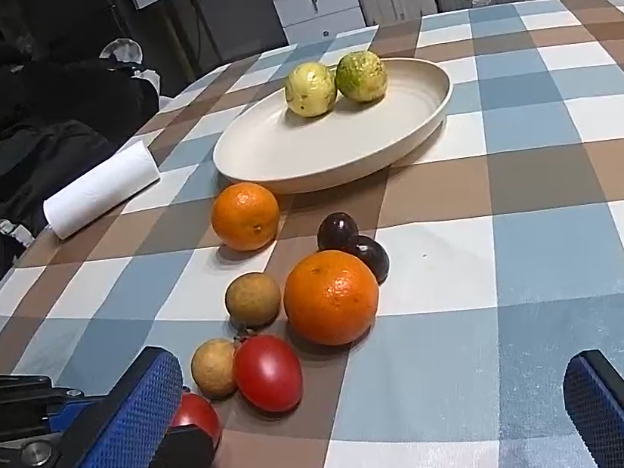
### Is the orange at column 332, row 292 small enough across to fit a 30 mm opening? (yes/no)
no

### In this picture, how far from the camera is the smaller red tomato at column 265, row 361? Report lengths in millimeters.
Roughly 180 mm from the viewpoint.

